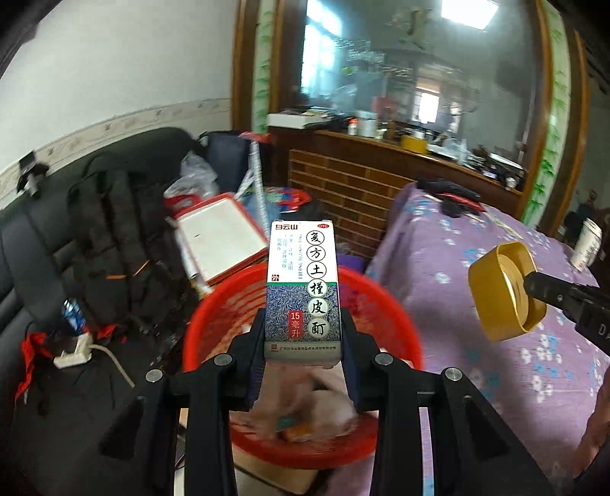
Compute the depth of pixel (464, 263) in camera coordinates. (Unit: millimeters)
Around 355 millimeters.
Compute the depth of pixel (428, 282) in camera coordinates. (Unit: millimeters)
Around 305 millimeters.
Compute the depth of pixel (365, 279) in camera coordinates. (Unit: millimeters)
Around 253 millimeters.
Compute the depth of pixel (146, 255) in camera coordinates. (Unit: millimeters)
Around 521 millimeters.
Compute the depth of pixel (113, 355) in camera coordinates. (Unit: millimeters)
Around 450 millimeters.
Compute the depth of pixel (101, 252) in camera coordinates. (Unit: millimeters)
Around 454 millimeters.
